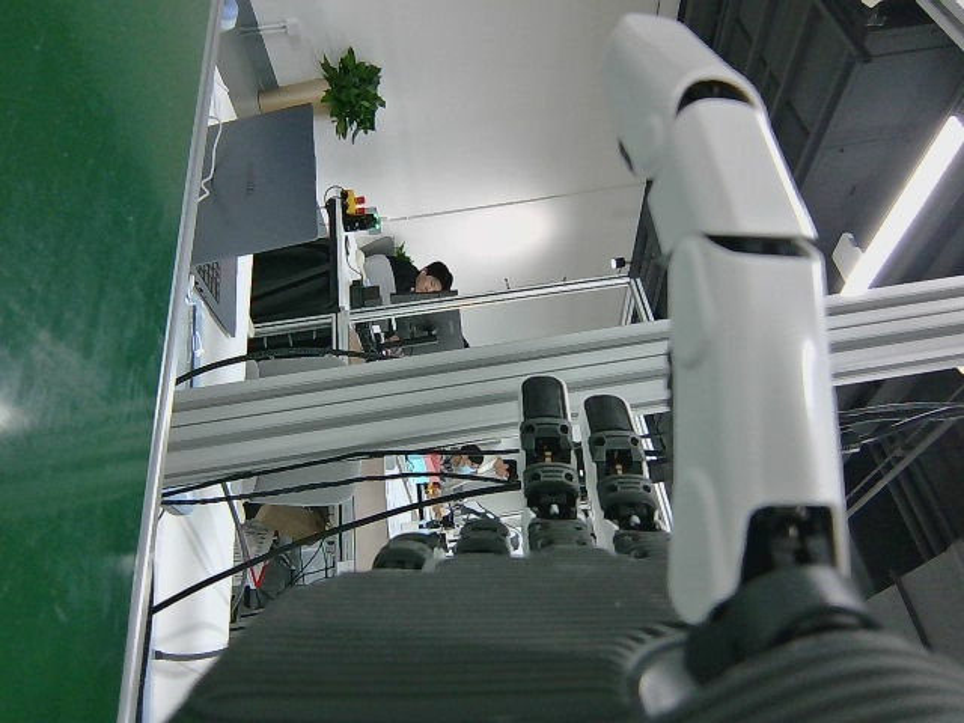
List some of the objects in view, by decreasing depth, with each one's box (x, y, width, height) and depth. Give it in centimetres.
gray laptop: [191, 105, 128, 160]; 117.9 cm
aluminum frame beam: [164, 277, 800, 208]; 47.2 cm

